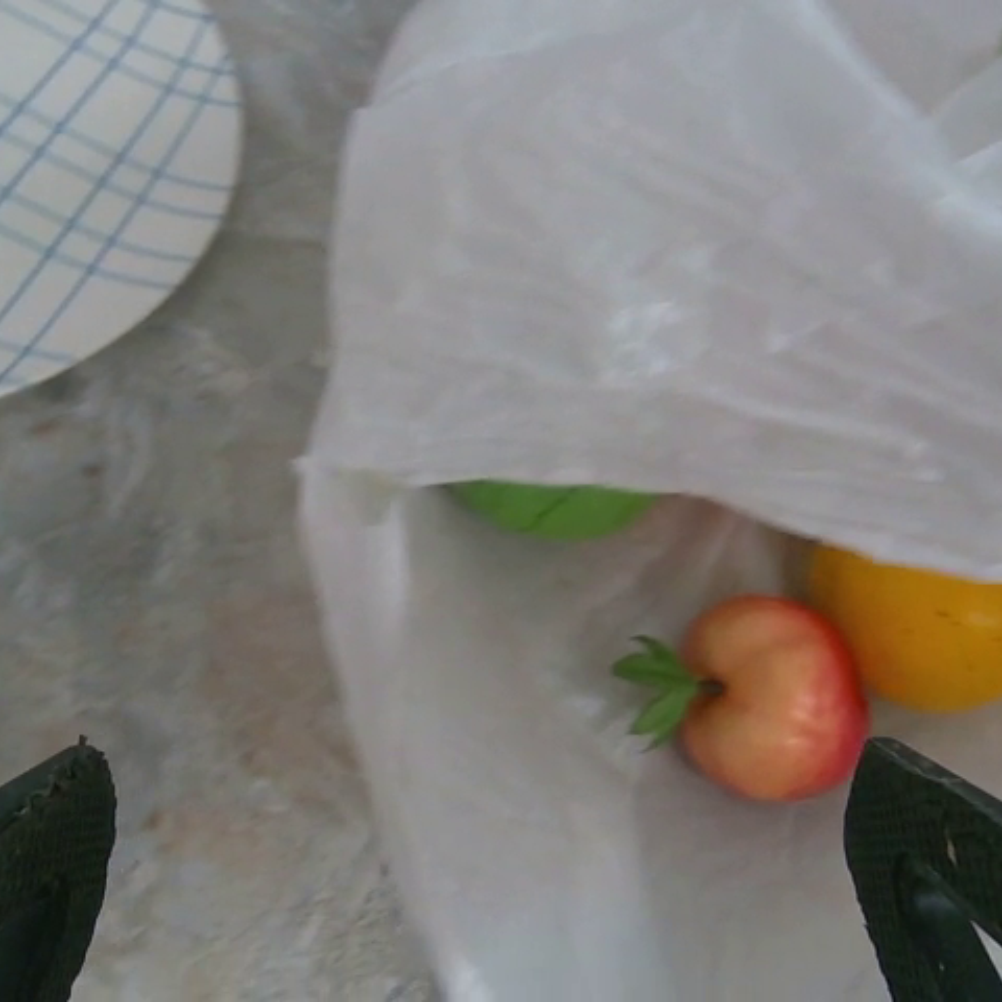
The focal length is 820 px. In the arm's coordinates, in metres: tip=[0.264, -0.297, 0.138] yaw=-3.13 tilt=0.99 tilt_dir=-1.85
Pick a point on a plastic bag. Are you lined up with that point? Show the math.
Plastic bag: at (702, 249)
Spot straight below the gripper: (270, 848)
Offset right in the picture ≈ 0.033 m
Offset up in the picture ≈ 0.082 m
Picture right, in the arm's axes = (cos(yaw), sin(yaw)) = (cos(-3.13), sin(-3.13)) = (-1.000, -0.012)
Picture up, in the arm's axes = (-sin(yaw), cos(yaw)) = (0.012, -1.000)
Move = offset right × picture right + offset up × picture up = 0.033 × (-1.000, -0.012) + 0.082 × (0.012, -1.000) = (-0.032, -0.082) m
Goal = tip + move = (0.264, -0.297) + (-0.032, -0.082) = (0.232, -0.379) m
Distance to move = √((-0.032)² + (-0.082)²) = 0.088 m
Lined up (within 0.02 m)? 0.088 ≥ 0.02, so no
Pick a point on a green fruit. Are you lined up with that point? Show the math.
Green fruit: at (558, 512)
Spot straight below the gripper: (270, 848)
Offset right in the picture ≈ 0.064 m
Offset up in the picture ≈ 0.086 m
Picture right, in the arm's axes = (cos(yaw), sin(yaw)) = (cos(-3.13), sin(-3.13)) = (-1.000, -0.012)
Picture up, in the arm's axes = (-sin(yaw), cos(yaw)) = (0.012, -1.000)
Move = offset right × picture right + offset up × picture up = 0.064 × (-1.000, -0.012) + 0.086 × (0.012, -1.000) = (-0.063, -0.087) m
Goal = tip + move = (0.264, -0.297) + (-0.063, -0.087) = (0.201, -0.384) m
Distance to move = √((-0.063)² + (-0.087)²) = 0.107 m
Lined up (within 0.02 m)? 0.107 ≥ 0.02, so no
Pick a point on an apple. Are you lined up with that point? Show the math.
Apple: at (760, 700)
Spot straight below the gripper: (270, 848)
Offset right in the picture ≈ 0.124 m
Offset up in the picture ≈ 0.038 m
Picture right, in the arm's axes = (cos(yaw), sin(yaw)) = (cos(-3.13), sin(-3.13)) = (-1.000, -0.012)
Picture up, in the arm's axes = (-sin(yaw), cos(yaw)) = (0.012, -1.000)
Move = offset right × picture right + offset up × picture up = 0.124 × (-1.000, -0.012) + 0.038 × (0.012, -1.000) = (-0.124, -0.039) m
Goal = tip + move = (0.264, -0.297) + (-0.124, -0.039) = (0.140, -0.336) m
Distance to move = √((-0.124)² + (-0.039)²) = 0.130 m
Lined up (within 0.02 m)? 0.130 ≥ 0.02, so no
